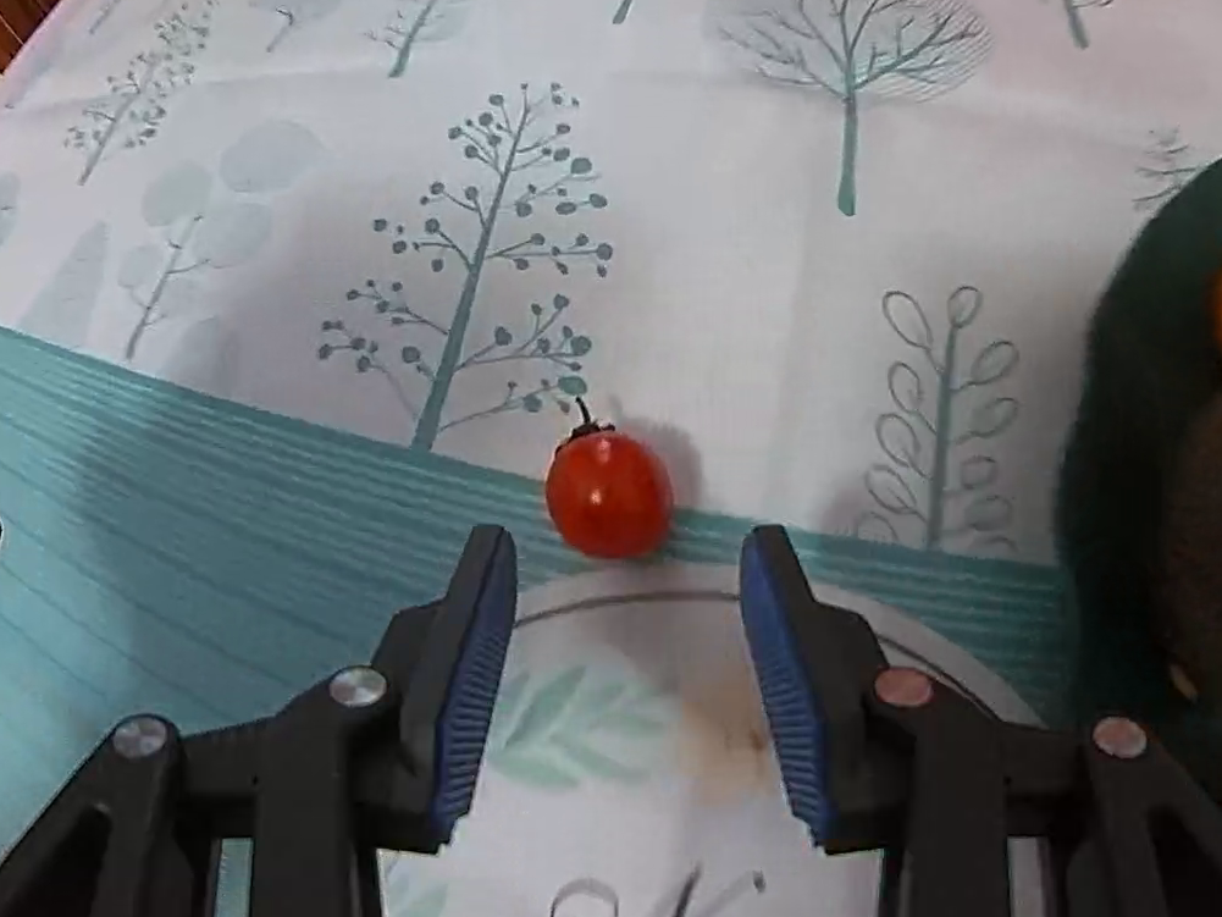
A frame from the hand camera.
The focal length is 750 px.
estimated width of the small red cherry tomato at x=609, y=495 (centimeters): 2.9
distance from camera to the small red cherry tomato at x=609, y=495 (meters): 0.151
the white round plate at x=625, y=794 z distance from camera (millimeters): 141
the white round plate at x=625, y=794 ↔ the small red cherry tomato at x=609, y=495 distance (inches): 2.6
